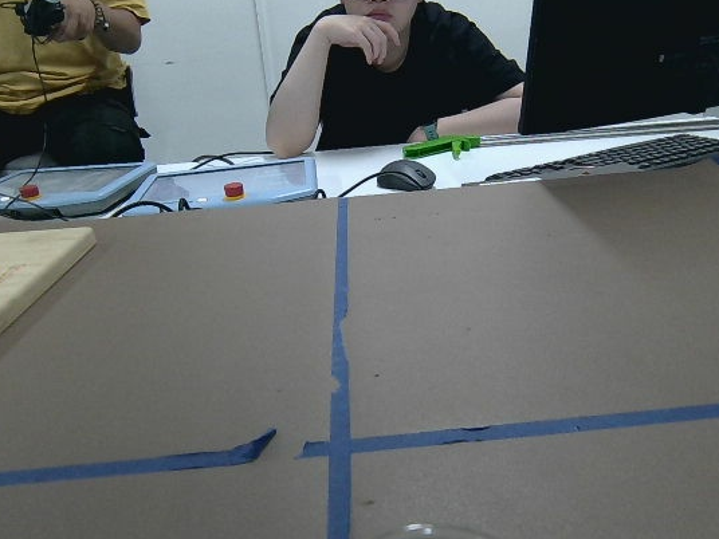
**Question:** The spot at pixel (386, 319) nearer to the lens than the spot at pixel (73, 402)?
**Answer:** No.

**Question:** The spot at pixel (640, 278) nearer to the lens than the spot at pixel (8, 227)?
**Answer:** Yes.

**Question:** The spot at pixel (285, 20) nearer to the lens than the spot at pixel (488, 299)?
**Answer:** No.

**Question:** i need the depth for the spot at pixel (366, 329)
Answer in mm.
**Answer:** 400

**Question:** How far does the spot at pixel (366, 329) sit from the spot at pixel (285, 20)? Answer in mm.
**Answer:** 2222

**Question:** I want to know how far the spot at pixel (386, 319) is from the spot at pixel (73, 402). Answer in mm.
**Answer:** 192

